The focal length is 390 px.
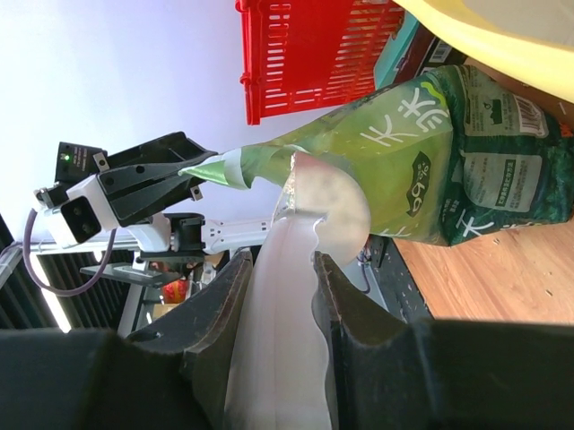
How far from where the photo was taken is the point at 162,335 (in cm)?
7.1

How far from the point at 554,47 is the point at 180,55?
0.833 meters

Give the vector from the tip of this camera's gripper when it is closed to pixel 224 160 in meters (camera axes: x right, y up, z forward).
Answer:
(-0.039, 0.058, 0.142)

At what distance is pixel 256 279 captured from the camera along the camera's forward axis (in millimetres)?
127

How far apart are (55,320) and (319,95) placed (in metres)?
3.633

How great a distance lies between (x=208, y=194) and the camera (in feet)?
3.495

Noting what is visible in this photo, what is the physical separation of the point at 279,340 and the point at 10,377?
0.081 m

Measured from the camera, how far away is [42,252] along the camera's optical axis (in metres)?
1.074

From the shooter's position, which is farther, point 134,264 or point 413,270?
point 134,264

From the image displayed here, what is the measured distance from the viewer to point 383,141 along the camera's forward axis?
0.918 ft

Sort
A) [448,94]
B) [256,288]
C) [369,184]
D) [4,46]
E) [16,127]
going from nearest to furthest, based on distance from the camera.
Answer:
1. [256,288]
2. [369,184]
3. [448,94]
4. [4,46]
5. [16,127]

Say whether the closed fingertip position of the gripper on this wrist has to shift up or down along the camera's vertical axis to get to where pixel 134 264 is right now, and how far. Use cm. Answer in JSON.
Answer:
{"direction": "down", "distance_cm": 10.4}

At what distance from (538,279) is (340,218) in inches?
10.36

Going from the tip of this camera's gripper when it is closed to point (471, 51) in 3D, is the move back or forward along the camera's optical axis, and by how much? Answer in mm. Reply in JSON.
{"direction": "forward", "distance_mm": 29}

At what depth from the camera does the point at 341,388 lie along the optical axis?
0.066 m

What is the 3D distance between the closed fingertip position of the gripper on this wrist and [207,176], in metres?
0.180

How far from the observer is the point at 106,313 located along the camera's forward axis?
4.412m

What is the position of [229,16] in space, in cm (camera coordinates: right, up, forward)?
(-12.3, 42.4, 81.4)

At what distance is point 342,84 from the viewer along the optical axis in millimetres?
625

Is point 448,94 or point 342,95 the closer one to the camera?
point 448,94

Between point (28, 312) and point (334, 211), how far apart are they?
3.624m

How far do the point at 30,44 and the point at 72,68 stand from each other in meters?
0.086

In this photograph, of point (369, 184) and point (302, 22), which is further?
point (302, 22)

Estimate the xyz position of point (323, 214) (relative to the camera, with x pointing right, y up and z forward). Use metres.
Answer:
(0.016, 0.000, 0.166)

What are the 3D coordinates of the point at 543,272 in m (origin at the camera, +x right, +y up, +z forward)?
(0.219, -0.049, 0.328)

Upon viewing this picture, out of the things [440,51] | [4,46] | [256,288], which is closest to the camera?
[256,288]

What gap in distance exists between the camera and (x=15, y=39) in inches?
31.06
